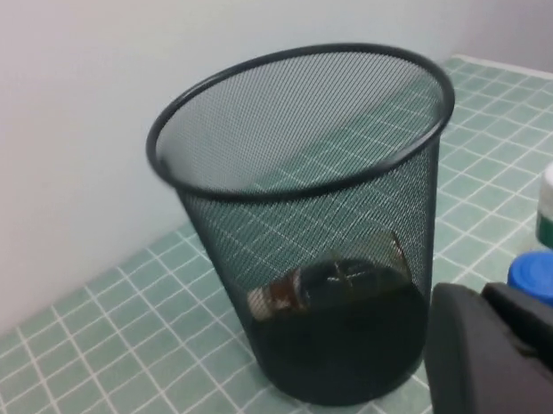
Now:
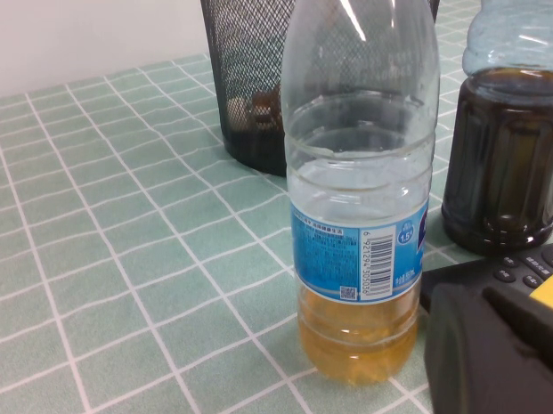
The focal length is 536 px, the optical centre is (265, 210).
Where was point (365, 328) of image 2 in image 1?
out of view
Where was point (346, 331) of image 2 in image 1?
out of view
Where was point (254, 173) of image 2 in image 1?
out of view
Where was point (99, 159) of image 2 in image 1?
out of view
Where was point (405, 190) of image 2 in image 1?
out of view
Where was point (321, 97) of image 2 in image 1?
out of view
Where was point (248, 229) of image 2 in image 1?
out of view
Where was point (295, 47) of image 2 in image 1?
out of view
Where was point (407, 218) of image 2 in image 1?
out of view
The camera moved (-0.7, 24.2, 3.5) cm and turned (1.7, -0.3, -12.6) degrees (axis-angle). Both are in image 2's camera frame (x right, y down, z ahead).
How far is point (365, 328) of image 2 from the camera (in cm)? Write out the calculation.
In image 1: out of view, so can't triangulate
Estimated depth ≈ 24.8 cm
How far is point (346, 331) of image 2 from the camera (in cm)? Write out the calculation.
In image 1: out of view, so can't triangulate
Estimated depth ≈ 25.1 cm
